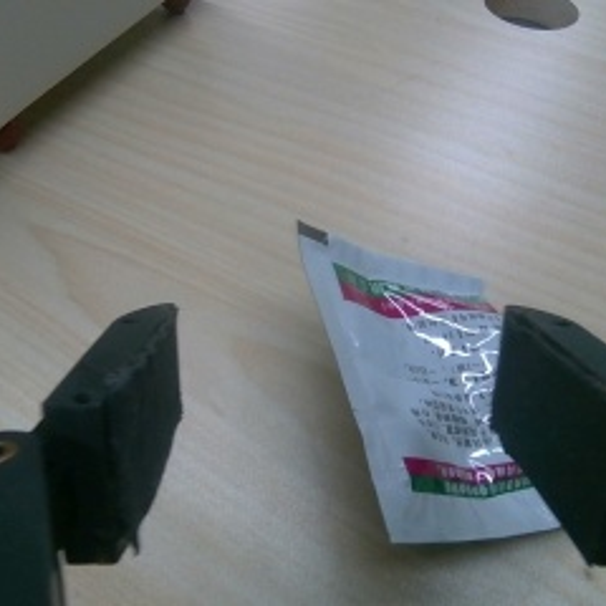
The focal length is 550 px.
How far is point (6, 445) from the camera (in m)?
0.064
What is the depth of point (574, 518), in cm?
7.7
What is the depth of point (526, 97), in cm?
24.3
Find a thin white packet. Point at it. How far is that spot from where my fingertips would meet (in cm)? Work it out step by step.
Where the fingertips would meet: pixel (330, 334), depth ≈ 11.2 cm
Thin white packet: pixel (407, 316), depth ≈ 15.0 cm
Forward = object depth - fingertip depth = 15.0 - 11.2 = 3.8 cm
Right of the fingertips ≈ 2.4 cm
Down from the fingertips ≈ -0.3 cm
Distance = sqrt(forward^2 + right^2 + down^2) = sqrt(3.8^2 + 2.4^2 + (-0.3)^2) = 4.5 cm
